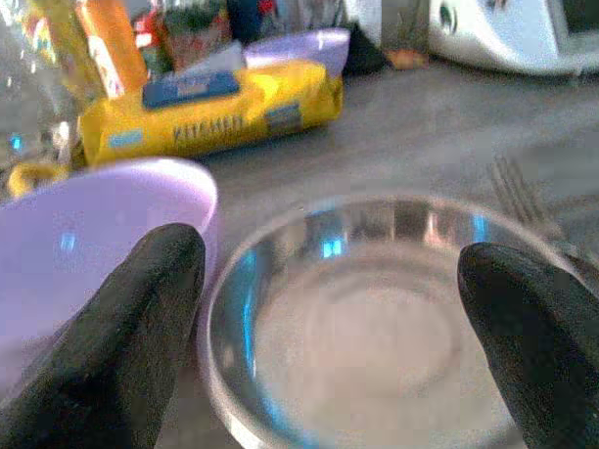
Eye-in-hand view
Input: What's the depth of the spot at pixel (463,173) in this frame (centimeters)? Tell me briefly.
Output: Close to 27.9 cm.
Input: Depth estimate for the lilac bowl near (79,237), please. In centimeters, please. Tell me briefly.
Output: The lilac bowl near (79,237) sits about 21.7 cm away.
Input: Which one is deeper in the image, the spot at pixel (253,24) or the dish near (362,334)? Tell me briefly.
Output: Probably the spot at pixel (253,24).
